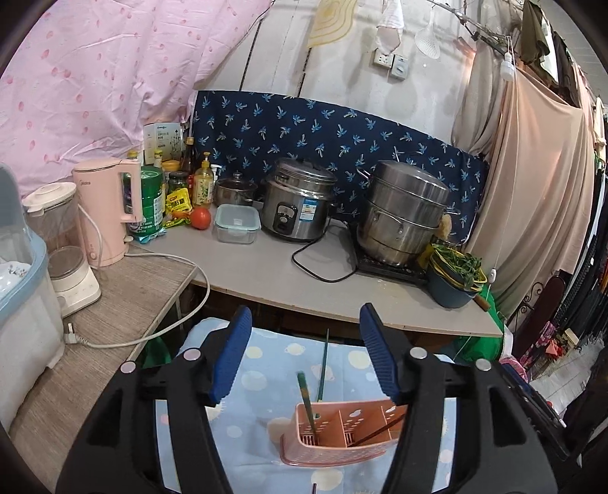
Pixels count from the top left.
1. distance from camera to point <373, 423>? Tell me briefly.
The camera is 0.262m from point <373, 423>.
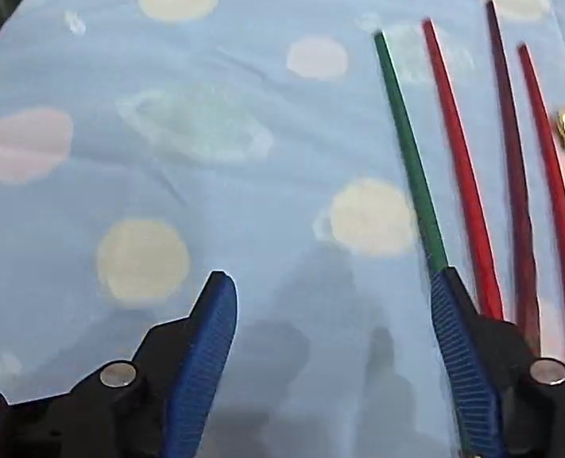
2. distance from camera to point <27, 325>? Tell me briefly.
The camera is 0.164m from point <27, 325>.
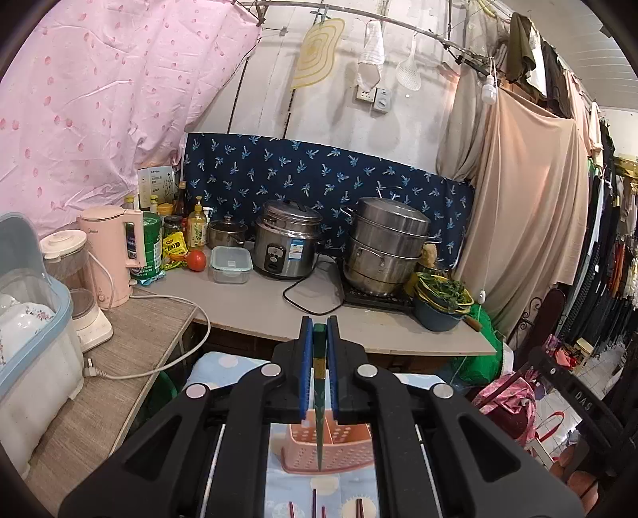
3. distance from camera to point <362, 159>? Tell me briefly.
The camera is 1.027m from point <362, 159>.
